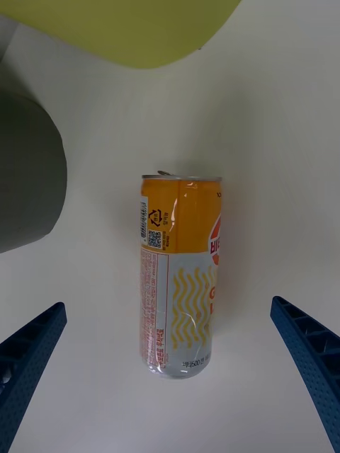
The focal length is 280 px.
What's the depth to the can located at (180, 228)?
161 millimeters.
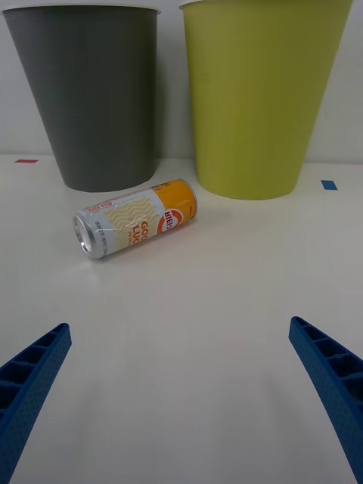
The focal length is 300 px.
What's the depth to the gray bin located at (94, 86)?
371 millimeters.
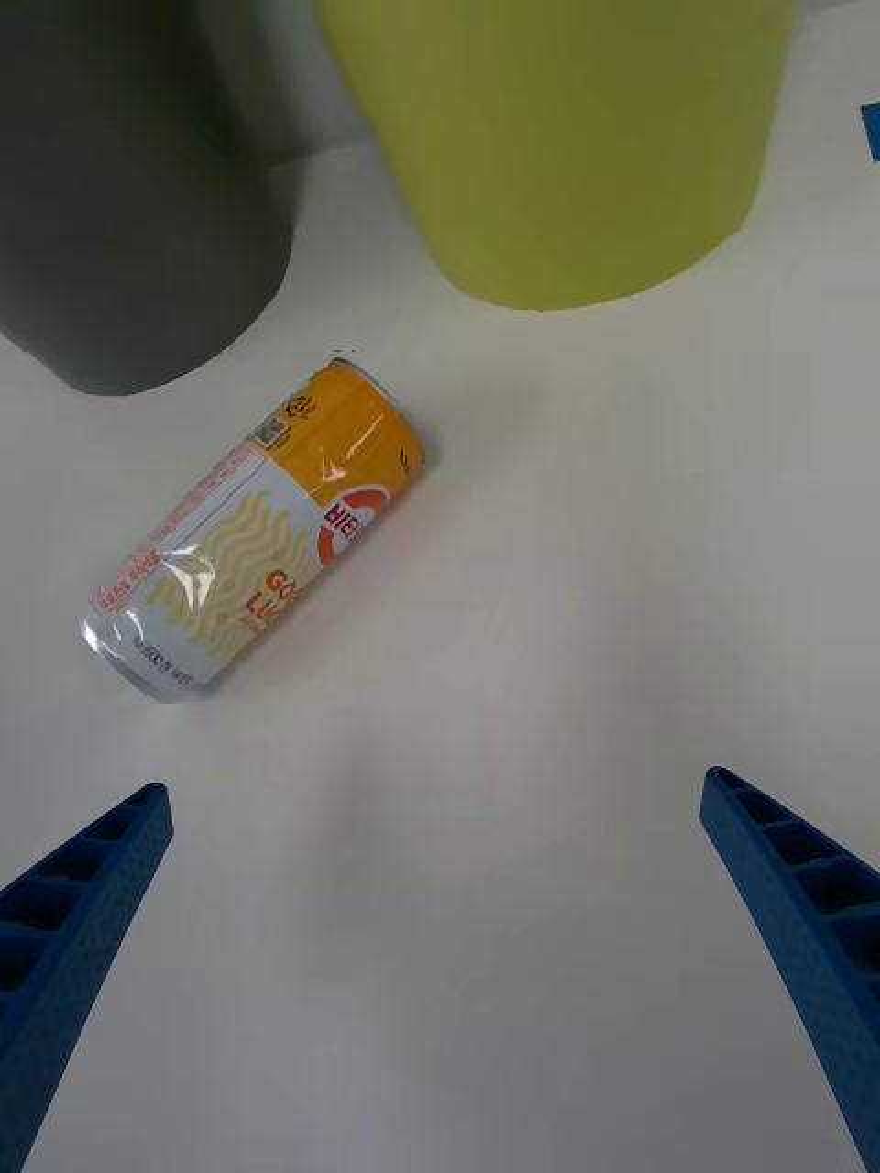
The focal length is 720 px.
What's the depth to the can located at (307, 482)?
247 millimeters.
